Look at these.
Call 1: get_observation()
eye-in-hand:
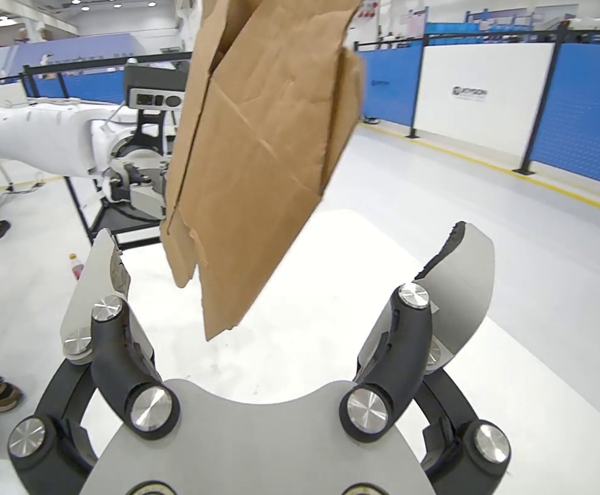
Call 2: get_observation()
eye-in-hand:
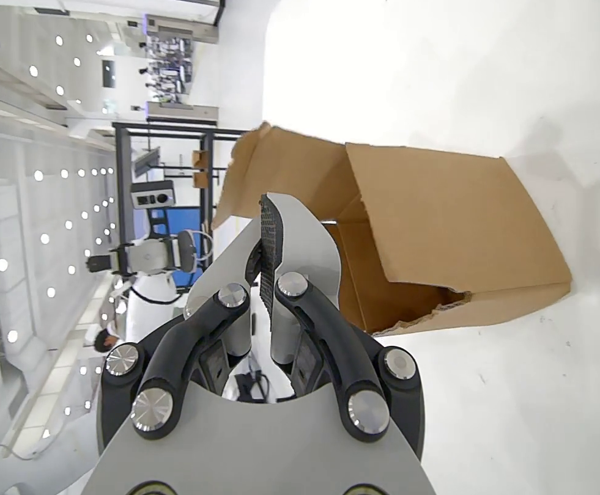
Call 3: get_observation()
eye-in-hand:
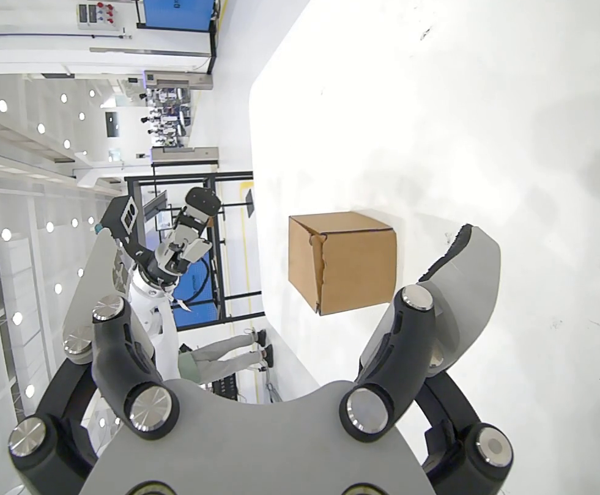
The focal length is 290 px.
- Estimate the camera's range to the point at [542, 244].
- about 0.6 ft
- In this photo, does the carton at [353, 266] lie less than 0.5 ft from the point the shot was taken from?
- no
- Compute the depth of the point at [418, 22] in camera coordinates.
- about 0.8 ft
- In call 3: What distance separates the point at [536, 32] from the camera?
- about 0.5 ft
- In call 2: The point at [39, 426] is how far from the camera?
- about 12.2 ft
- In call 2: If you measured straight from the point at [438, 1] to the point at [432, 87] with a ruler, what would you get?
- about 0.2 ft
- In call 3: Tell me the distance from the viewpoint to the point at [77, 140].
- about 14.2 ft
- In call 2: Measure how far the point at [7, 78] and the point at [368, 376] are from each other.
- about 17.1 ft
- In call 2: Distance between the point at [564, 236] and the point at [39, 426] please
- about 18.2 ft
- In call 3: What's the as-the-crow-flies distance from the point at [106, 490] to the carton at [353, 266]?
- about 0.9 ft
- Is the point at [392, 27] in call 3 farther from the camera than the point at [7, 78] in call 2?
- no
